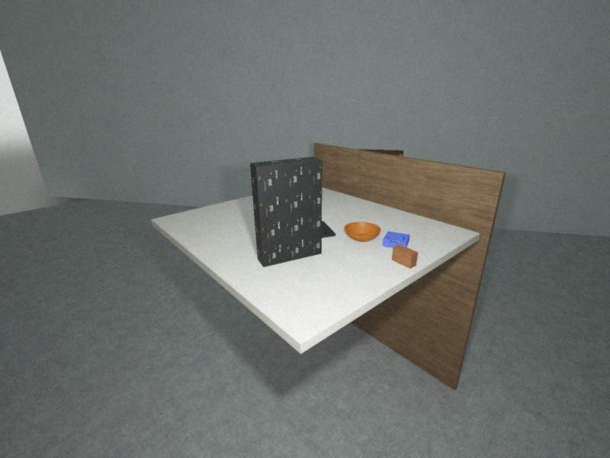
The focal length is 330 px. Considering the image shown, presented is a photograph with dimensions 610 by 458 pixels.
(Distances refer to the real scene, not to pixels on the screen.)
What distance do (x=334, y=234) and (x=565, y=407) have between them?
134.6cm

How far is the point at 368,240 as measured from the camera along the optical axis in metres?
1.124

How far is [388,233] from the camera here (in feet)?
3.733

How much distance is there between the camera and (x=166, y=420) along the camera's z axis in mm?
1439

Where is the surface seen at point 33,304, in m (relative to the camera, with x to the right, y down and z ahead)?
(-1.852, 0.517, 2.238)

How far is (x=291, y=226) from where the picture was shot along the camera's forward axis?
979 mm

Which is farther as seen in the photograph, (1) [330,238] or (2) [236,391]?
(2) [236,391]

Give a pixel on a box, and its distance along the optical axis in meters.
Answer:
[395, 239], 1.097 meters

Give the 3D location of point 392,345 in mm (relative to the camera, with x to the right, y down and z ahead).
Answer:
(478, 637, 1798)

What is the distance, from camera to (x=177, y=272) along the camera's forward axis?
8.557 ft

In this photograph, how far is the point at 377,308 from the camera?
181.3 cm

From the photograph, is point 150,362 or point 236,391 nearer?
point 236,391

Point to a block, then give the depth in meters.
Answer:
[404, 256], 0.973 meters

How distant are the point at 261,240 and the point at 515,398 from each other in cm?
144.3

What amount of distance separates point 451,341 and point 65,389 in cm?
185.2

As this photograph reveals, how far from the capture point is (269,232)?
3.129ft

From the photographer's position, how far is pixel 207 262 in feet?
3.354

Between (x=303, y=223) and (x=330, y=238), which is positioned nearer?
(x=303, y=223)

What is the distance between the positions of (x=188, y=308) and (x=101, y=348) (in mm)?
517

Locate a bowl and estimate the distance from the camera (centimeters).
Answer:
(362,230), 120.4 centimeters
